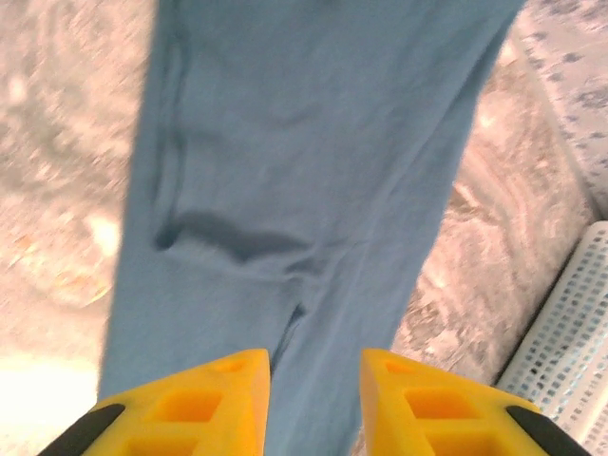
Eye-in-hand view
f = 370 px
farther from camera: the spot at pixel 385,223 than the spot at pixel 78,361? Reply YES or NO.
YES
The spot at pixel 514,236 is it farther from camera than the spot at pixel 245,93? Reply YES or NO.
YES
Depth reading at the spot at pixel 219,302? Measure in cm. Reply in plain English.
Looks like 21.5 cm.
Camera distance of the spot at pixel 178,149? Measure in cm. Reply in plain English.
17.5 cm from the camera.
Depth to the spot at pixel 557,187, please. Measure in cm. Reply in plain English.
It's roughly 39.7 cm from the lens.
